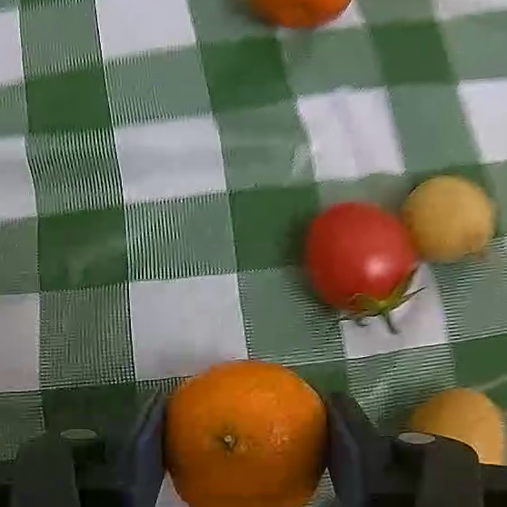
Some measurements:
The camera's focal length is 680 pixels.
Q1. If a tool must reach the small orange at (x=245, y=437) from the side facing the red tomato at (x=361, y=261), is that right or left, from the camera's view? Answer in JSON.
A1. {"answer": "right"}

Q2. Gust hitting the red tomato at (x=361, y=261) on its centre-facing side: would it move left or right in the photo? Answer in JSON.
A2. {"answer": "right"}

